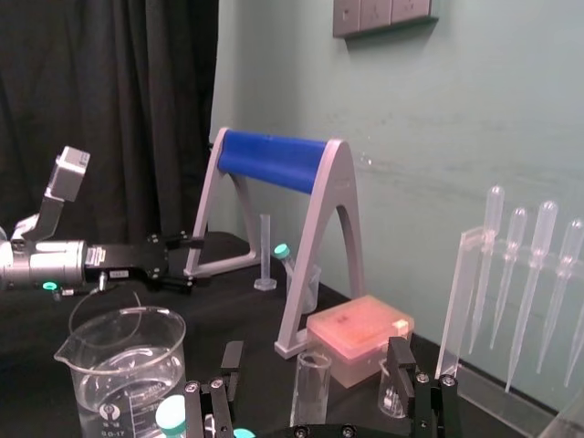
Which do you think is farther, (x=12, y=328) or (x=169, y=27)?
(x=169, y=27)

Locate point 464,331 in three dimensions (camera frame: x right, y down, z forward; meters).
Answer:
(0.213, 0.135, 0.452)

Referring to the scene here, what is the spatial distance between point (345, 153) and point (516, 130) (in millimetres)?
371

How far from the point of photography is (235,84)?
1.321m

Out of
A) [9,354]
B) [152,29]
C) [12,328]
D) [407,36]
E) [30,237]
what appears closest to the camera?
[30,237]

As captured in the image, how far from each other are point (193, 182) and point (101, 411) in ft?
2.606

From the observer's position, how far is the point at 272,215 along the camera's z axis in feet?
4.108

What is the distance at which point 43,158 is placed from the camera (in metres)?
1.082

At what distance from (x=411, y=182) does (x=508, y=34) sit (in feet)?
1.030

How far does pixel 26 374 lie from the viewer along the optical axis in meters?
0.418

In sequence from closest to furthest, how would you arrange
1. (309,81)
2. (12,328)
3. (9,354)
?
(9,354)
(12,328)
(309,81)

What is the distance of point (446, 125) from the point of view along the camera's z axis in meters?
0.710

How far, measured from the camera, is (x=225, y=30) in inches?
52.02

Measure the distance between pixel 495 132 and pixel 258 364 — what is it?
0.562 metres

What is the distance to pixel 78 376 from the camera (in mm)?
269

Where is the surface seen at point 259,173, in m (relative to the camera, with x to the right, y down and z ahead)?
(-0.055, -0.077, 0.546)

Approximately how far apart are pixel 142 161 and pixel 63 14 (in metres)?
0.465

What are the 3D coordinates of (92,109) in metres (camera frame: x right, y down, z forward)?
(-0.613, -0.347, 1.076)

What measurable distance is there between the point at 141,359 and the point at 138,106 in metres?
0.884

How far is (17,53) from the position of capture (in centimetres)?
98.8

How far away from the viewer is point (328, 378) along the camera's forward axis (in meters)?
0.193

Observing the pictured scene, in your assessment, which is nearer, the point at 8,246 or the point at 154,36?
the point at 8,246

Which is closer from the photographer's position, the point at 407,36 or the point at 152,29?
the point at 407,36
